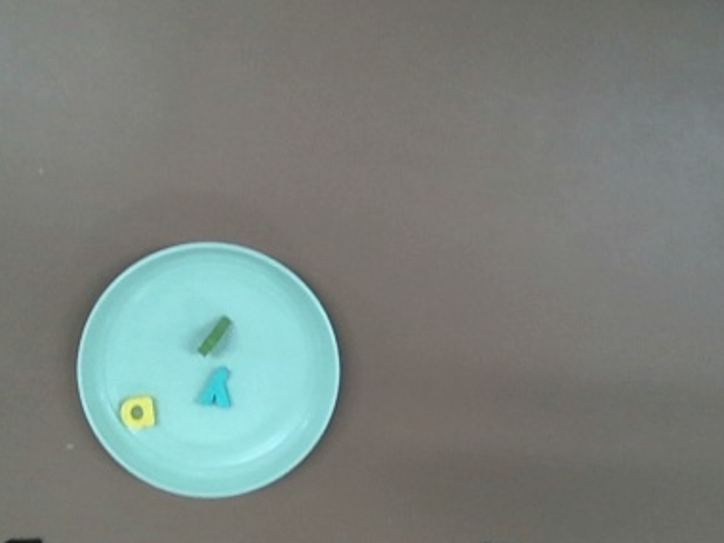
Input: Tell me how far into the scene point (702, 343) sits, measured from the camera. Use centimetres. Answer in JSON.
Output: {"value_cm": 62.1}
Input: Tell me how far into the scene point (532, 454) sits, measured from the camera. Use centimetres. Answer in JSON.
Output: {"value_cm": 61.5}
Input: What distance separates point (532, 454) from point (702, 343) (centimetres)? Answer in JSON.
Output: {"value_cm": 16.7}
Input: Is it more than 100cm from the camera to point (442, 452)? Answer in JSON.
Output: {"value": false}
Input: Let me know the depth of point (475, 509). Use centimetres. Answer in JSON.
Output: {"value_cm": 61.5}
